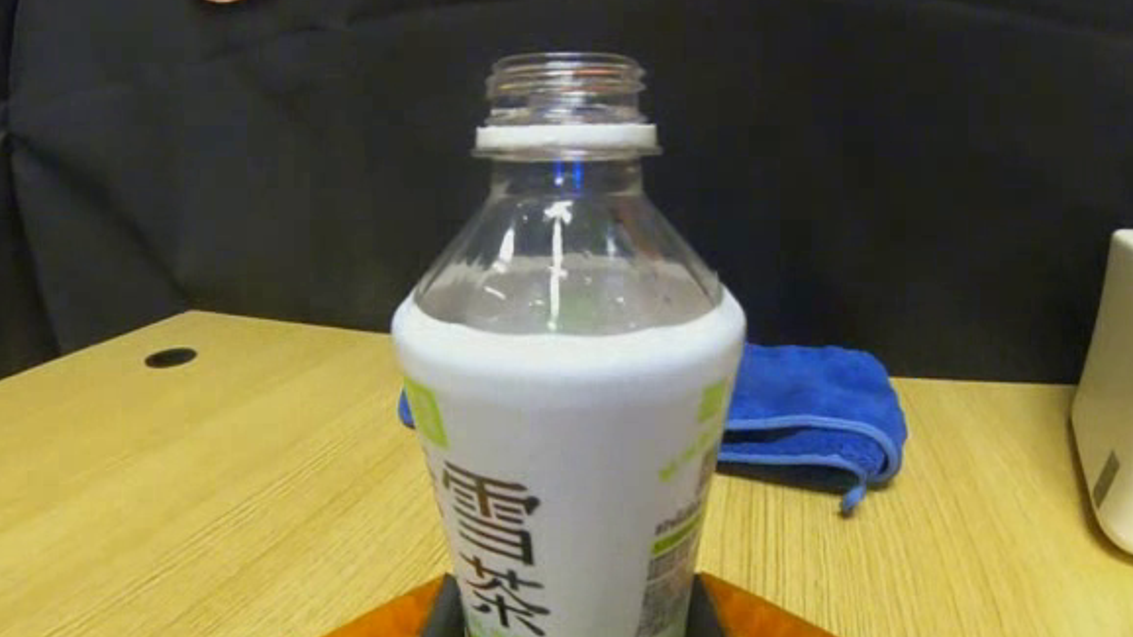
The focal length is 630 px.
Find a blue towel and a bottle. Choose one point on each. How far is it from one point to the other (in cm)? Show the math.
Blue towel: at (818, 418), depth ≈ 30.0 cm
Bottle: at (565, 320), depth ≈ 8.2 cm
Gap in the image plane ≈ 14.1 cm
Depth gap = 30.0 - 8.2 = 21.8 cm
Total distance = √(gap in the image plane² + depth gap²) = √(14.1² + 21.8²) = 26.0 cm
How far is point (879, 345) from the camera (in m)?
0.408
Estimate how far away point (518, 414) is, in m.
0.081
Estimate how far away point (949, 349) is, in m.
0.388
